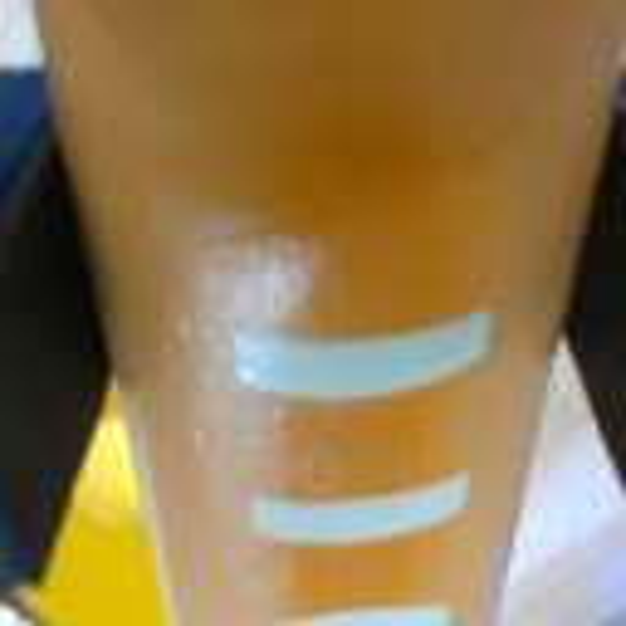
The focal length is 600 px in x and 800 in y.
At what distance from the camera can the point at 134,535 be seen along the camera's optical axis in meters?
0.314

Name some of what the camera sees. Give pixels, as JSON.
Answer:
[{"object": "bread", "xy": [330, 295]}]

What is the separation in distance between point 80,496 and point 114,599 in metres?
0.042

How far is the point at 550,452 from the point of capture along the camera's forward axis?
0.337m

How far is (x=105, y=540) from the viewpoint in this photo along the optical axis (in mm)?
309

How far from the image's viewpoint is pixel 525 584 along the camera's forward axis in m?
0.396

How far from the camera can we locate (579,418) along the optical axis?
1.067ft

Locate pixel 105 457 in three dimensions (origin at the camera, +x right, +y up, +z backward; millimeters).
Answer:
(-103, -54, -300)

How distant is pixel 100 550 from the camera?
12.04 inches

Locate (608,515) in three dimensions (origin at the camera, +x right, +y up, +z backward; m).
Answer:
(0.178, -0.092, -0.368)

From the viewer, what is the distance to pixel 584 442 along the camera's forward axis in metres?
0.335

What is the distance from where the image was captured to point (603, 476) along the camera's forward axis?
35.0 centimetres
